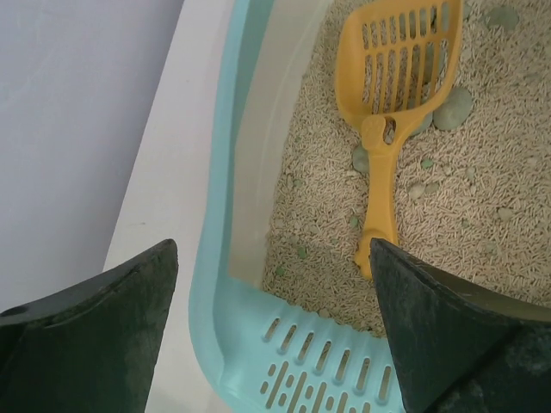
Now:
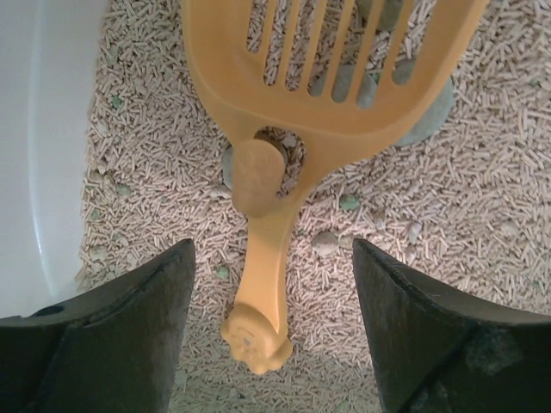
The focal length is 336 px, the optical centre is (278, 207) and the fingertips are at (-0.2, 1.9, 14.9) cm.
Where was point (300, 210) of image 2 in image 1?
[398, 172]
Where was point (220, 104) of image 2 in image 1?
[353, 117]
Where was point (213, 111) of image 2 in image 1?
[350, 121]
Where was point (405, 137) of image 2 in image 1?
[451, 122]
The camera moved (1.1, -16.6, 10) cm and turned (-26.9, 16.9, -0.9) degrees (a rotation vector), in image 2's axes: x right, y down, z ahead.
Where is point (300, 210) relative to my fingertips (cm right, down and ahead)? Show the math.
Same point in image 1: (398, 172)
Lens distortion: small
Corrected for the turn = (398, 172) rotated by (26.9, -16.9, 0.9) degrees = (305, -1)
Shift in y = -1 − 210 = -211 px
Pixels from centre = -1 − 207 = -208 px
Depth = (focal length × move down − pixels from centre × move ahead) / shift = (336 × (-16.6) − (-208) × 10) / (-211) = (-5577.6 − (-2080)) / (-211) = -3497.6 / (-211) = 16.6 cm
Right of the camera = (x − centre x) × depth / focal length = (300 − 278) × 16.6 / 336 = 1.1 cm
Down from the camera = (y − centre y) × depth / focal length = (210 − 207) × 16.6 / 336 = 0.1 cm
From the fingertips = (right, down, depth) − fingertips = (1.1, 0.1, 16.6) − (-0.2, 1.9, 14.9) = (1.3, -1.8, 1.7) cm
Would the fingertips close on that exact spot? no
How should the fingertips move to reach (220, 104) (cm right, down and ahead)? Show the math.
Same point in image 1: (353, 117)
Lens distortion: small
Corrected for the turn = (353, 117) rotated by (26.9, -16.9, 0.9) degrees = (261, -88)
Shift in y = -88 − 104 = -192 px
Pixels from centre = -88 − 207 = -295 px
Depth = (focal length × move down − pixels from centre × move ahead) / shift = (336 × (-16.6) − (-295) × 10) / (-192) = (-5577.6 − (-2950)) / (-192) = -2627.6 / (-192) = 13.7 cm
Right of the camera = (x − centre x) × depth / focal length = (220 − 278) × 13.7 / 336 = -2.4 cm
Down from the camera = (y − centre y) × depth / focal length = (104 − 207) × 13.7 / 336 = -4.2 cm
From the fingertips = (right, down, depth) − fingertips = (-2.4, -4.2, 13.7) − (-0.2, 1.9, 14.9) = (-2.2, -6.1, -1.2) cm
Would the fingertips close on that exact spot? no
